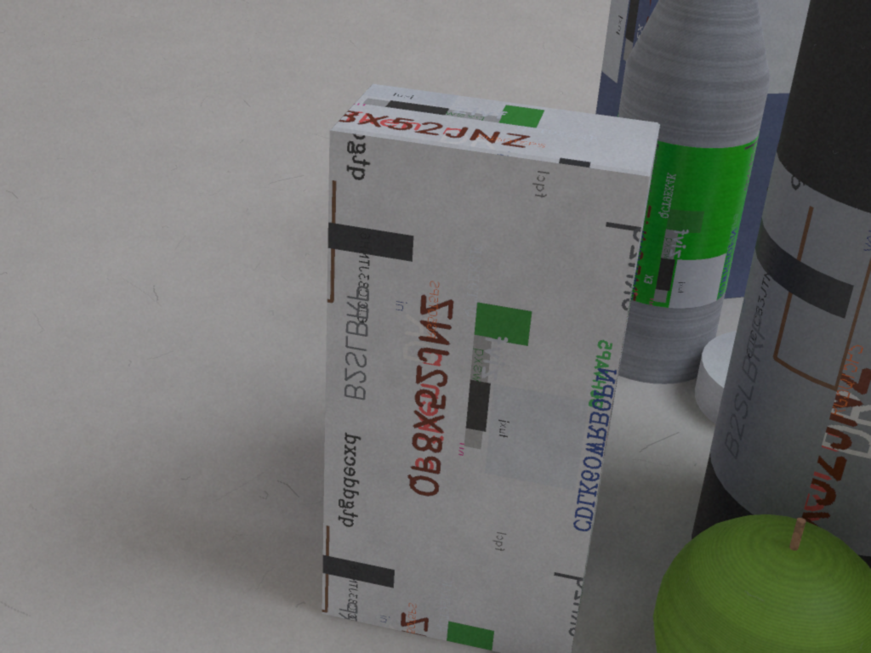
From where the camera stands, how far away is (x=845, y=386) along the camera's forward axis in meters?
0.348

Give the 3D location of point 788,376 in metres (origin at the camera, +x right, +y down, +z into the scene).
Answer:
(0.110, 0.015, 0.360)

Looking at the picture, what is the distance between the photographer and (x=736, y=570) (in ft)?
1.091

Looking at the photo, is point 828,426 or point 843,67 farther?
point 828,426

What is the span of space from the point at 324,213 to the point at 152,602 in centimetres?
32.0

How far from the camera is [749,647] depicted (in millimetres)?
321

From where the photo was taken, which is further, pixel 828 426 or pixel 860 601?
pixel 828 426

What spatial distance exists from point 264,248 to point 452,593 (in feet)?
0.981

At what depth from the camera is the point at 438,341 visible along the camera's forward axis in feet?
1.076

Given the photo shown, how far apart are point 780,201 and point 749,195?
0.232m

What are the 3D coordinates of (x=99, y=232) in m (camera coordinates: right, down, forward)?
(-0.183, -0.051, 0.629)

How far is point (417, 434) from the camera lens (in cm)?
34.6

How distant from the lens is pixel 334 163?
30.9 centimetres

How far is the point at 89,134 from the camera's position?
0.750 m

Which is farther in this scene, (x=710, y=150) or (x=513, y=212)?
(x=710, y=150)

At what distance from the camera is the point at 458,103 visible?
327 mm

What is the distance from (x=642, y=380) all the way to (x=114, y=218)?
30.8 centimetres

